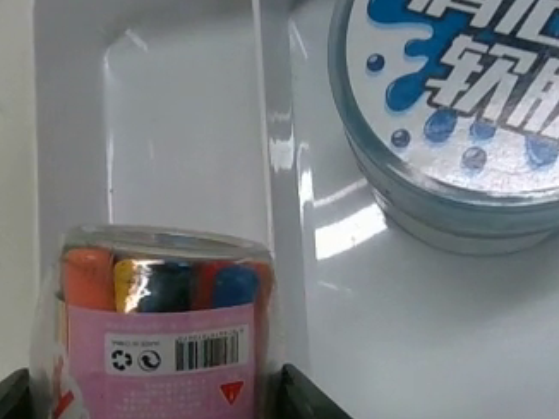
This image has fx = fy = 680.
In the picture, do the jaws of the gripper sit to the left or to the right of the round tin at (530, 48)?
left
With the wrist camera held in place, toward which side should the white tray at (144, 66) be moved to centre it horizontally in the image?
right
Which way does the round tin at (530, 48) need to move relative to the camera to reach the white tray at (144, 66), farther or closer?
farther
